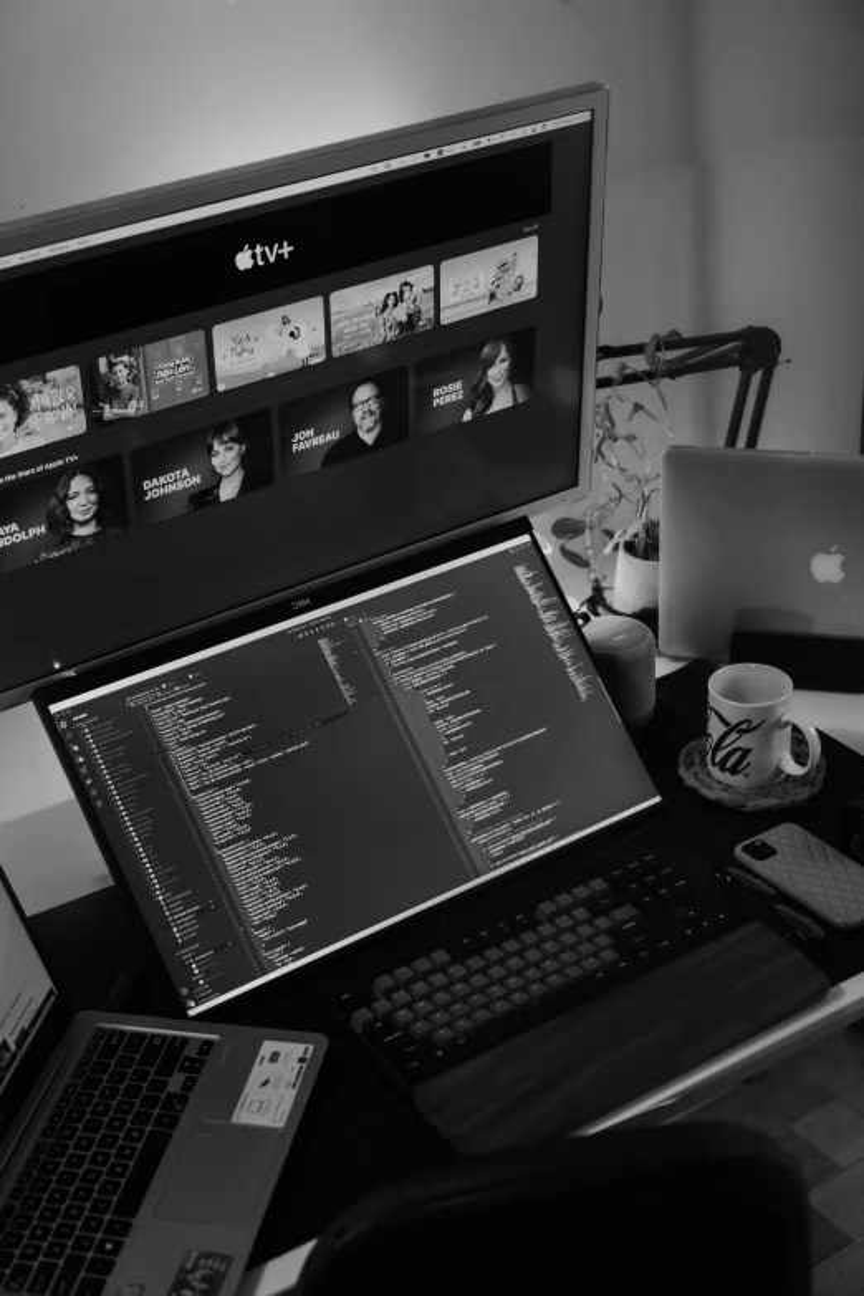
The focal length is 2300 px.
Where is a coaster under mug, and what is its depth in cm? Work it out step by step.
Pixel: (750, 795)
Opposite edges: (679, 773), (821, 785)
Size in the image = √((821 − 679)² + (785 − 773)²) = 143 px
Real size ≈ 11.4 cm
Depth = focal length × real size ÷ size in the image = 2300 × 11.4 ÷ 143 = 183.4 cm
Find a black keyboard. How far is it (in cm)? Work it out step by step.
Pixel: (533, 964)
Opposite edges: (361, 1036), (712, 888)
Size in the image = √((712 − 361)² + (1036 − 888)²) = 381 px
Real size ≈ 27.4 cm
Depth = focal length × real size ÷ size in the image = 2300 × 27.4 ÷ 381 = 165.4 cm
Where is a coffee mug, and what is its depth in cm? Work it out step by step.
Pixel: (753, 727)
Opposite edges: (740, 662), (765, 787)
Size in the image = √((765 − 740)² + (787 − 662)²) = 127 px
Real size ≈ 10.1 cm
Depth = focal length × real size ÷ size in the image = 2300 × 10.1 ÷ 127 = 182.9 cm
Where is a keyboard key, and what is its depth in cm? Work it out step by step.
Pixel: (141, 1174)
Opposite edges: (121, 1217), (163, 1131)
Size in the image = √((163 − 121)² + (1217 − 1131)²) = 96 px
Real size ≈ 6.3 cm
Depth = focal length × real size ÷ size in the image = 2300 × 6.3 ÷ 96 = 150.9 cm
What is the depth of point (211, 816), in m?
1.686
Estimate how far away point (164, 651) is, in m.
1.692
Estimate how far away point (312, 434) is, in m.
1.741
